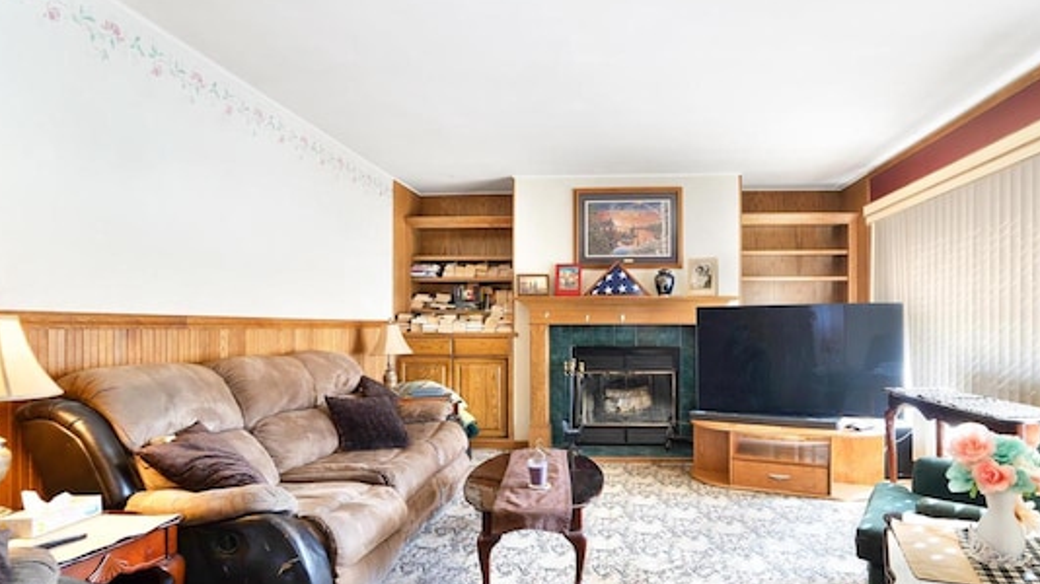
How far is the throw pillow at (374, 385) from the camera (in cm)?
356.2
